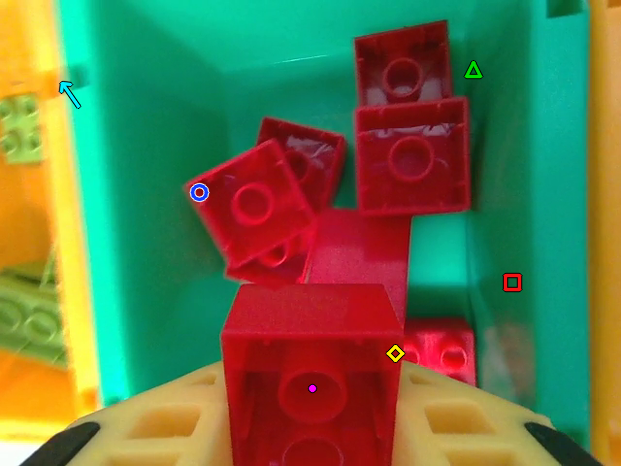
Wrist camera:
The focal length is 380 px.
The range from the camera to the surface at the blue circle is 4.8 inches.
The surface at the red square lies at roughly 3.6 inches from the camera.
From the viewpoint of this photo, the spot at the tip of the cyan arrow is 3.9 inches away.
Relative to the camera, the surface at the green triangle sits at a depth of 4.9 inches.
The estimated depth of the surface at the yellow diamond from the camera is 2.6 inches.
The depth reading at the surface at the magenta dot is 2.8 inches.
